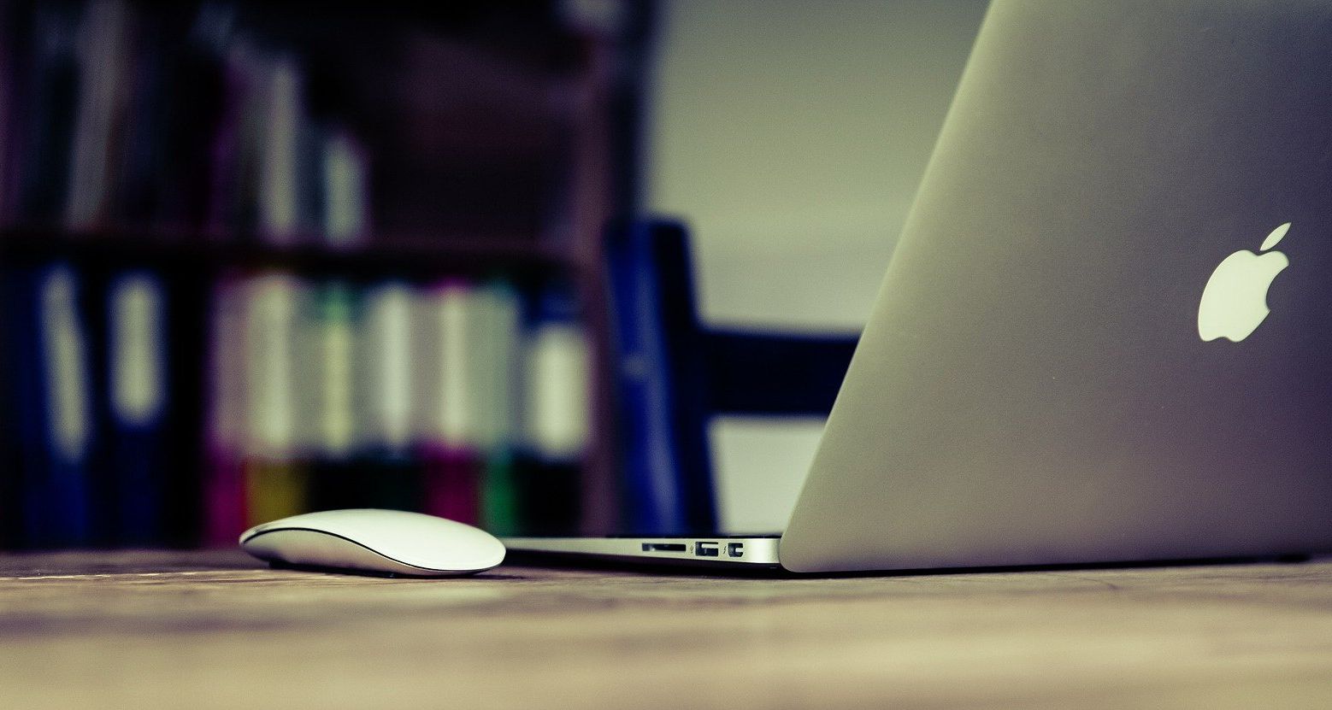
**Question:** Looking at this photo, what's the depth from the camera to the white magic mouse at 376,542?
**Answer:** 0.635m

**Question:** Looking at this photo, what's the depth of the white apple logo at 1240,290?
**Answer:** 0.646m

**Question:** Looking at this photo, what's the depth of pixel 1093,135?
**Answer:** 0.584m

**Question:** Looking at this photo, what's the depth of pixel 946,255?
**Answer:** 0.565m

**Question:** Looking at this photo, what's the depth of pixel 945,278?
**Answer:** 0.567m

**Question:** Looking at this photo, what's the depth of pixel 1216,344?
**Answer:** 0.645m

